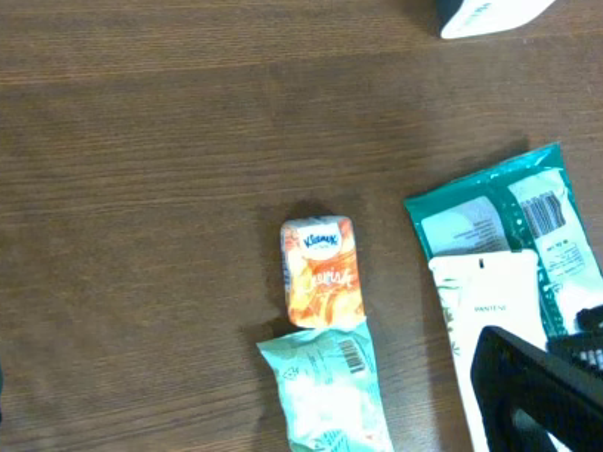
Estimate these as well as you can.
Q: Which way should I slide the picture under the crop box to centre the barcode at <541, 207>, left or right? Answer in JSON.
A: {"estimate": "left"}
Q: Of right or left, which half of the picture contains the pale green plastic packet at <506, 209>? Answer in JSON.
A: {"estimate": "right"}
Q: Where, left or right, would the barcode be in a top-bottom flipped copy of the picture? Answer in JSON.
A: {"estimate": "right"}
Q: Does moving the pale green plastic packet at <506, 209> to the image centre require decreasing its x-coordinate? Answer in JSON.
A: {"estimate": "yes"}
